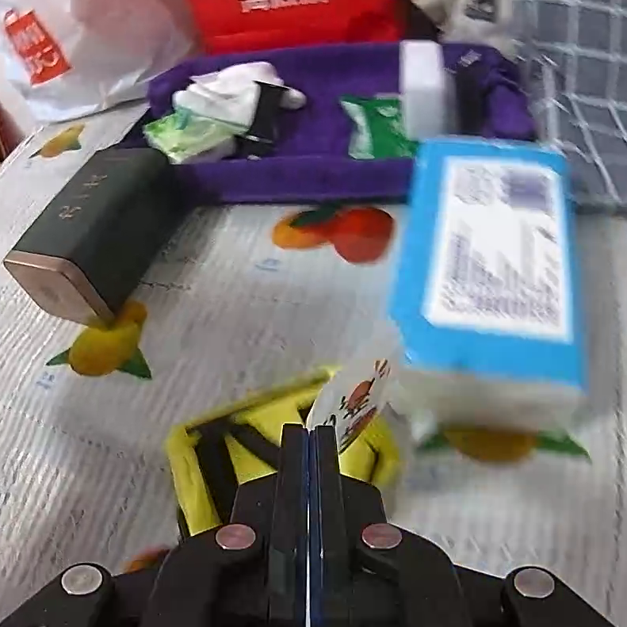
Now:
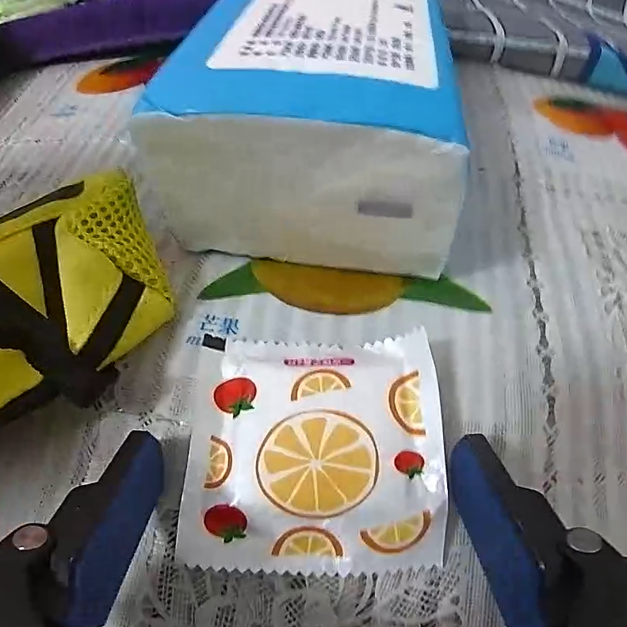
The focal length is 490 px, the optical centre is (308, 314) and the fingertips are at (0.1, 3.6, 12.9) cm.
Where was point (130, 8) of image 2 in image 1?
[311, 168]
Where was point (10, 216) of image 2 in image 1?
[275, 395]
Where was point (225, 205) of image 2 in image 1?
[430, 397]
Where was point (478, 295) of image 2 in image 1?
[582, 446]
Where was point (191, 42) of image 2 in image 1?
[400, 275]
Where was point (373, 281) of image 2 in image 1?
[518, 438]
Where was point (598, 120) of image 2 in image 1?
out of view
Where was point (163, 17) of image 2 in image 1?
[342, 181]
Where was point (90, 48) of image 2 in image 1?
[275, 197]
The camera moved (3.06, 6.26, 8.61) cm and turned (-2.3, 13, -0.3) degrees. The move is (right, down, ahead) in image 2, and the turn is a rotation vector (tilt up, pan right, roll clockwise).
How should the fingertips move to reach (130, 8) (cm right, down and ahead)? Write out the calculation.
Same point in image 1: (311, 168)
Lens distortion: too large to triangulate
Depth by eye ~ 22.5 cm
Right of the camera ~ -10.1 cm
Down from the camera ~ -17.4 cm
Offset = (right, down, depth) - fingertips = (-10.1, -17.4, 22.5) - (0.1, 3.6, 12.9) = (-10.2, -21.0, 9.6) cm
Between the fingers? no
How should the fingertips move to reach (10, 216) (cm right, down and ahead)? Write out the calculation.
Same point in image 1: (275, 395)
Lens distortion: too large to triangulate
Depth by eye ~ 13.5 cm
Right of the camera ~ -9.6 cm
Down from the camera ~ -3.2 cm
Offset = (right, down, depth) - fingertips = (-9.6, -3.2, 13.5) - (0.1, 3.6, 12.9) = (-9.7, -6.8, 0.6) cm
Between the fingers? no
